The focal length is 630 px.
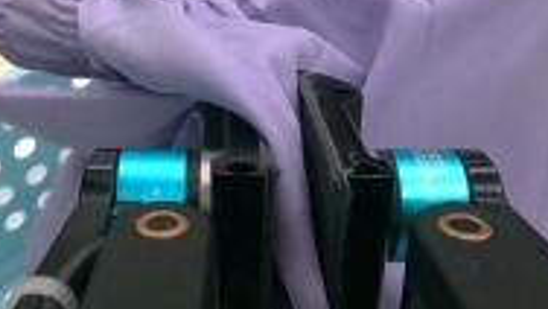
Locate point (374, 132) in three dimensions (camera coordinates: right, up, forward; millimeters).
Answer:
(17, 4, 108)

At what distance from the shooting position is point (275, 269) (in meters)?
0.092

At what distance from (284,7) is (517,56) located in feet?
0.157

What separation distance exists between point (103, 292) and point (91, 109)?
0.158 feet

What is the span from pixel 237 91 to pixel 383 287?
1.38 inches

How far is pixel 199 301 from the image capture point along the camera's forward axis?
0.061 m

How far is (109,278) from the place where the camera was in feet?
0.207

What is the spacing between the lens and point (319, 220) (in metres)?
0.091

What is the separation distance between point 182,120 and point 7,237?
0.157 meters

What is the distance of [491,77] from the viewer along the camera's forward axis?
0.123 m

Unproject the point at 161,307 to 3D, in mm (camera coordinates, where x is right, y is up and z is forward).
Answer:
(-11, -14, 60)

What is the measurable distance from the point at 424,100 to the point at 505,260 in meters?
0.050

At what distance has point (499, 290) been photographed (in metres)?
0.064

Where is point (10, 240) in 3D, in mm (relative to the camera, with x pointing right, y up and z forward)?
(-102, -33, 238)

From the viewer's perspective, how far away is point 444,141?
0.380 ft

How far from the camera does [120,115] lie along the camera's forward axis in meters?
0.104

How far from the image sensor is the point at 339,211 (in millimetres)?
83
